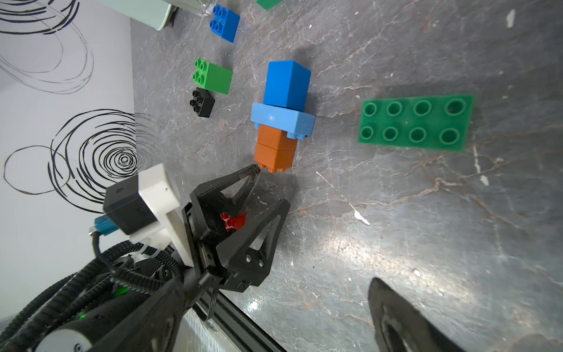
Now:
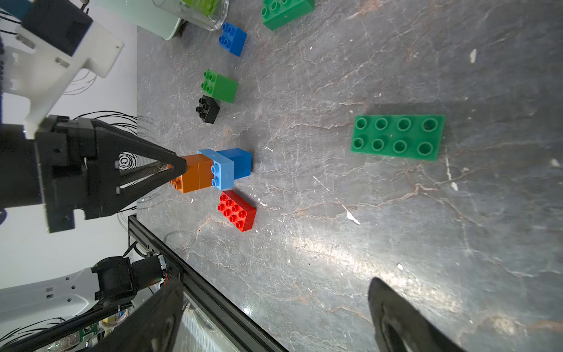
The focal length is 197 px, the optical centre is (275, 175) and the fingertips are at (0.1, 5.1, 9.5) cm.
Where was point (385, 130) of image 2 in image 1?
[399, 116]
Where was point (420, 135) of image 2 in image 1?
[443, 120]
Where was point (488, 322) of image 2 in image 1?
[526, 340]
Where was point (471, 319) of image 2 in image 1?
[504, 336]
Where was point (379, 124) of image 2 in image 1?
[392, 109]
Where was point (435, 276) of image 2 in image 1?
[460, 285]
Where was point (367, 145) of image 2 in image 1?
[377, 134]
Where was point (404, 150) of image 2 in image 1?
[422, 139]
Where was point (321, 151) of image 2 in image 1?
[325, 143]
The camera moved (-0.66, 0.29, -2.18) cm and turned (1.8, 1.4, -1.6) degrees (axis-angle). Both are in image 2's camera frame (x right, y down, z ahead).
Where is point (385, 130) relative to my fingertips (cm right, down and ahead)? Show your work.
Same point in image 1: (399, 116)
Lens distortion: small
Without the rotation = (399, 116) rotated by (-1.8, -1.4, 1.6) degrees = (393, 127)
Parallax in x = 393 - 385 = 8 px, too small to triangulate
Depth by eye ≈ 16.5 cm
Right of the camera ≈ 9.2 cm
Down from the camera ≈ -3.5 cm
From the fingertips = (right, down, depth) - fingertips = (9.2, -3.5, 16.5) - (0.1, 5.1, 9.5) = (9.1, -8.6, 7.0) cm
Would closing now pinch that exact spot? no
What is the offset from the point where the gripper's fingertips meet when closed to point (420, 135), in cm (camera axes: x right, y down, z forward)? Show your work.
Same point in image 1: (443, 120)
Lens distortion: small
Without the rotation = (443, 120) rotated by (-1.8, -1.4, 1.6) degrees = (435, 132)
Parallax in x = 435 - 420 = 15 px
Pixels from centre = 435 - 275 = 160 px
Depth = (focal length · move right - pixels from centre · move ahead) / parallax = (197 · (-0.66) - 160 · (-2.18)) / 15 = (-130.02 - (-348.8)) / 15 = 218.78 / 15 = 14.6 cm
Right of the camera ≈ 10.7 cm
Down from the camera ≈ -2.8 cm
From the fingertips = (right, down, depth) - fingertips = (10.7, -2.8, 14.6) - (0.1, 5.1, 9.5) = (10.6, -7.9, 5.1) cm
Would closing now pinch that exact spot? no
